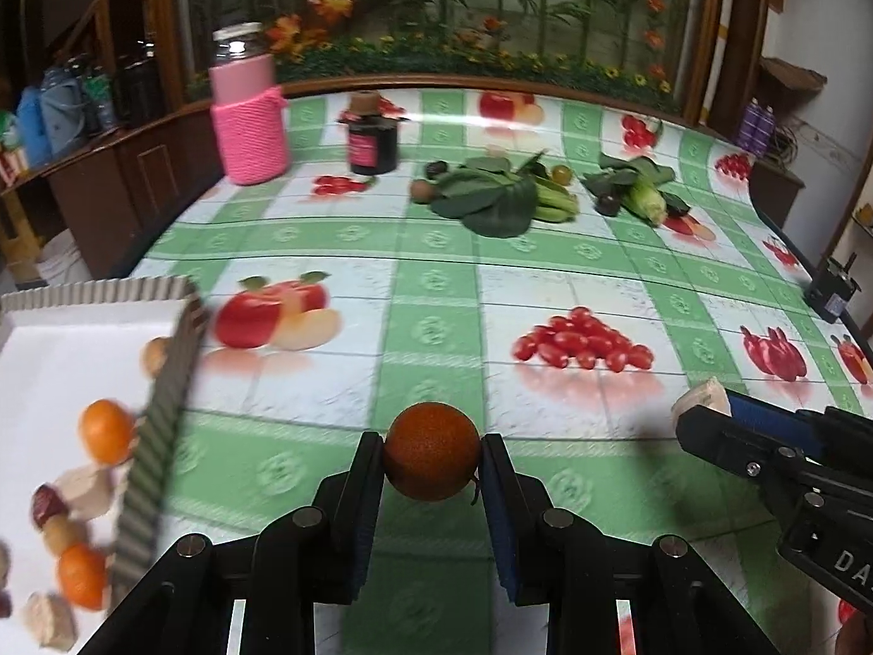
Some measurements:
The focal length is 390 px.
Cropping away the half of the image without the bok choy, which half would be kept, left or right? right
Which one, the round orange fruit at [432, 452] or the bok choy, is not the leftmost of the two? the bok choy
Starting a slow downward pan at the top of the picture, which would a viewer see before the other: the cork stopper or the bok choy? the cork stopper
